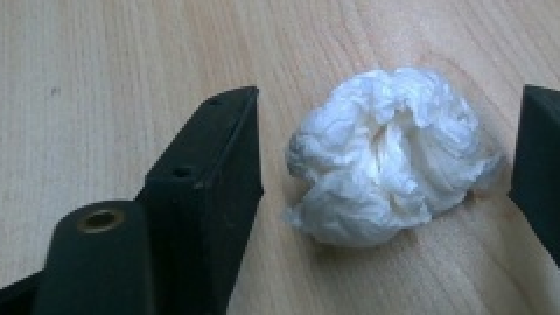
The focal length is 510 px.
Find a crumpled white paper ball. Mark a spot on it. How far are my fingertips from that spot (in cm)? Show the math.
Where the fingertips would meet: at (386, 120), depth ~ 11.2 cm
Crumpled white paper ball: at (388, 155), depth ~ 10.1 cm
Ahead = object depth - fingertip depth = 10.1 - 11.2 = -1.1 cm
Right of the fingertips ~ -0.1 cm
Down from the fingertips ~ 0.6 cm
Straight-line distance = sqrt(ahead**2 + right**2 + down**2) = sqrt((-1.1)**2 + (-0.1)**2 + 0.6**2) = 1.3 cm
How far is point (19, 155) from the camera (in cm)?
12.8
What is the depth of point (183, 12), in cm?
14.3
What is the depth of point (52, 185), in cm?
12.4
